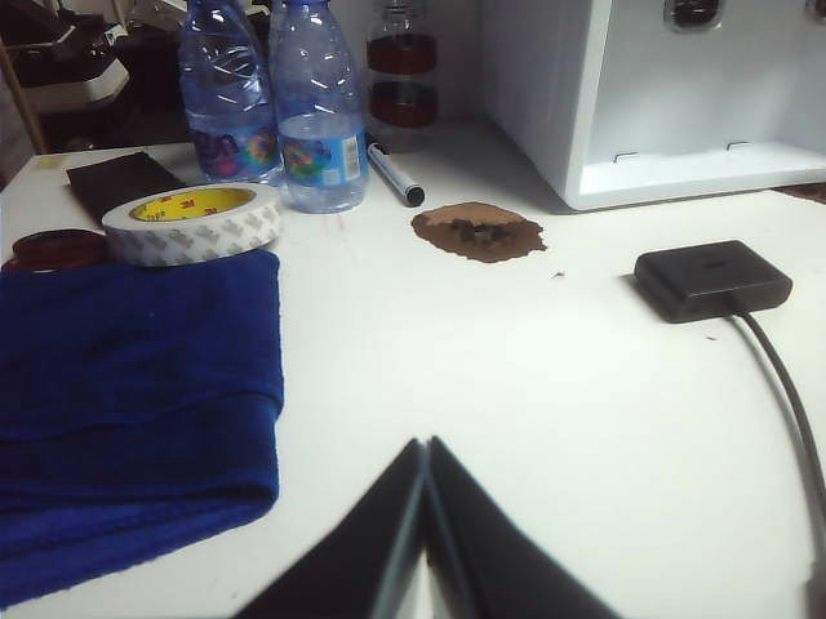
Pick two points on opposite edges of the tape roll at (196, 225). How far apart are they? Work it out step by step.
Actual size ≈ 10.7 cm
Opposite edges: (107, 241), (277, 209)
Size in pixels = √((277 − 107)² + (241 − 209)²) = 173 px
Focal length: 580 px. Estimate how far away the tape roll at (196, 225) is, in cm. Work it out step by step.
Distance from the camera = focal length × actual size / size in pixels = 580 × 10.7 / 173 = 35.9 cm
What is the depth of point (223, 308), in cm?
33.1
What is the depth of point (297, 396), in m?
0.304
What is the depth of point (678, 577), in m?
0.227
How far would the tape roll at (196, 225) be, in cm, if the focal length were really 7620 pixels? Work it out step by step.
Distance from the camera = focal length × actual size / size in pixels = 7620 × 10.7 / 173 = 471.3 cm
